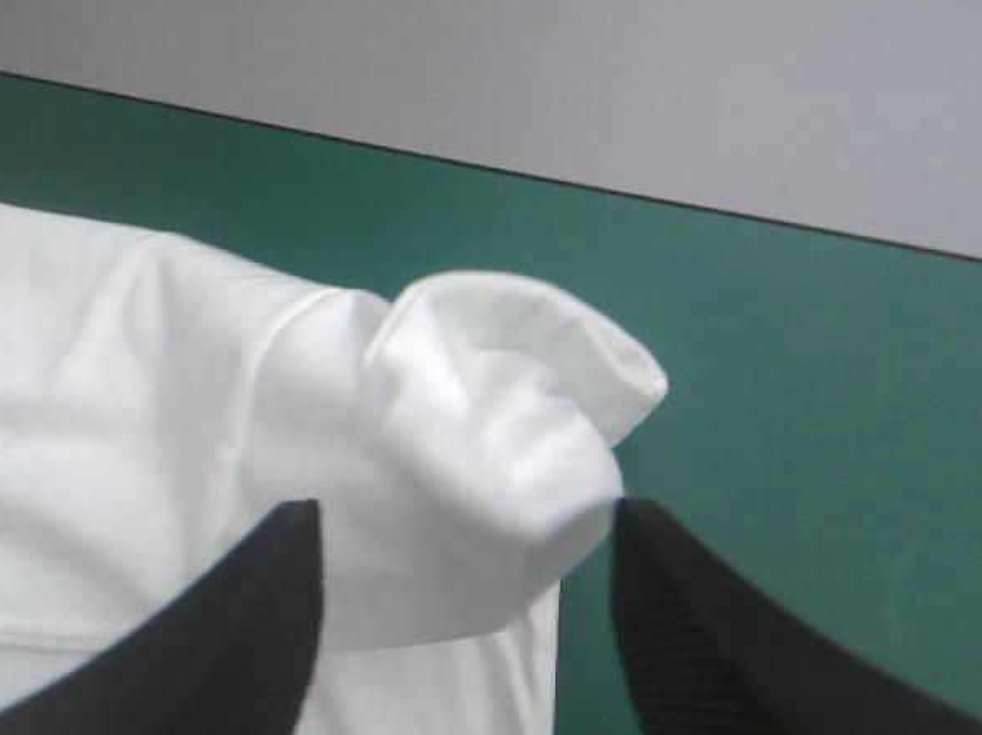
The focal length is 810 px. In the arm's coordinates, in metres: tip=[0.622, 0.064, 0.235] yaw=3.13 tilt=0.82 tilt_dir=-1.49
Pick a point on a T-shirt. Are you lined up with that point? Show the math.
T-shirt: pixel (134, 388)
Where the gripper would land if it went straight down: (495, 656)
Offset right in the image ≈ -0.129 m
Offset up in the image ≈ 0.088 m
Image right, in the arm's axes = (cos(yaw), sin(yaw)) = (cos(3.13), sin(3.13)) = (-1.000, 0.012)
Image up, in the arm's axes = (-sin(yaw), cos(yaw)) = (-0.012, -1.000)
Move = offset right × image right + offset up × image up = -0.129 × (-1.000, 0.012) + 0.088 × (-0.012, -1.000) = (0.128, -0.090) m
New position = tip + move = (0.622, 0.064) + (0.128, -0.090) = (0.750, -0.026) m
Distance to move = √(0.128² + (-0.090)²) = 0.156 m
Lined up (within 0.02 m)? 0.156 ≥ 0.02, so no
